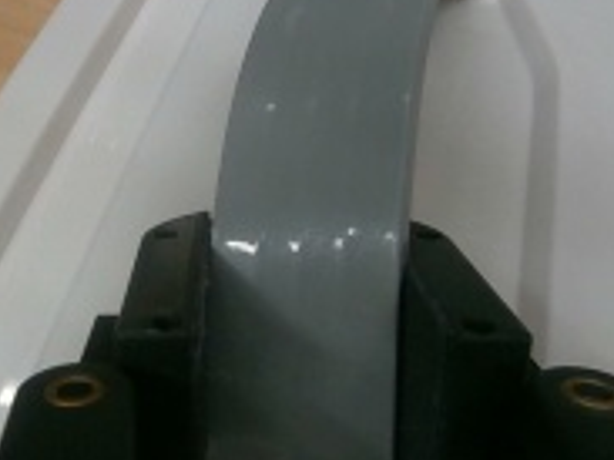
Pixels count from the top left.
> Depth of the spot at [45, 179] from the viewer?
7.2 inches
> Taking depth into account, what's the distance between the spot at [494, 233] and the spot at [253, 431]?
2.5 inches
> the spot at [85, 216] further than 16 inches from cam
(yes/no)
No
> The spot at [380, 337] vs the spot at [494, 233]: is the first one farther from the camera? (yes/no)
No
